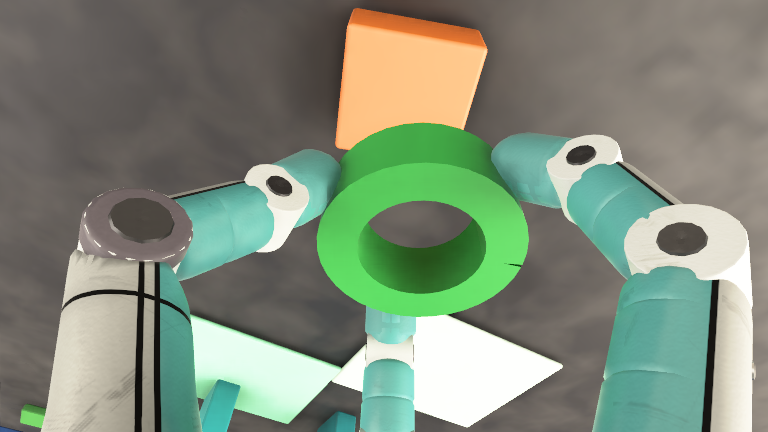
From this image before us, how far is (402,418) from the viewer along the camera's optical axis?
116 mm

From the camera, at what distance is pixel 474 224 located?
12.2 centimetres

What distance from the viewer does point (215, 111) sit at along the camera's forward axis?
8.48 inches

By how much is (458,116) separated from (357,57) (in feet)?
0.160

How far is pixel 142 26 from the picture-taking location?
191 millimetres

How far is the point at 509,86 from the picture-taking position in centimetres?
20.2

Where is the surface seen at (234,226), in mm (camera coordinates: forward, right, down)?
(78, -27, 2)

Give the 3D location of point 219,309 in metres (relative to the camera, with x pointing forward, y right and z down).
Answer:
(0.313, -0.118, 0.067)

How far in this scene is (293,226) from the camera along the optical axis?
0.094m

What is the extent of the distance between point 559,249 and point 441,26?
0.154 metres

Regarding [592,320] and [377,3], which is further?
[592,320]

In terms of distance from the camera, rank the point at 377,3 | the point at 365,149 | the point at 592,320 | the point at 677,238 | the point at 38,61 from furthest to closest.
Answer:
the point at 592,320
the point at 38,61
the point at 377,3
the point at 365,149
the point at 677,238

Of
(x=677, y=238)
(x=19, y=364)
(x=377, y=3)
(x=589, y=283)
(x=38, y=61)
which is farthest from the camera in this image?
(x=19, y=364)

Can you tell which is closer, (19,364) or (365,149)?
(365,149)

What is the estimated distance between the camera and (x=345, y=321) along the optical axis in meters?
0.316

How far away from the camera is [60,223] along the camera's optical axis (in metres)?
0.266

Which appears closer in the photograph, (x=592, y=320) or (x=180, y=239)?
(x=180, y=239)

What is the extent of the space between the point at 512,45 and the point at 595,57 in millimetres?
37

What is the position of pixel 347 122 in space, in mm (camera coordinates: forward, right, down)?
(189, -16, -41)

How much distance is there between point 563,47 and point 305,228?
165mm

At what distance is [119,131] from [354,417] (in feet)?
1.015

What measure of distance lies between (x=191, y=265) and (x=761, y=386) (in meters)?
0.453

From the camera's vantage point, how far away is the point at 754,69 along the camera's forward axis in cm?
19.3
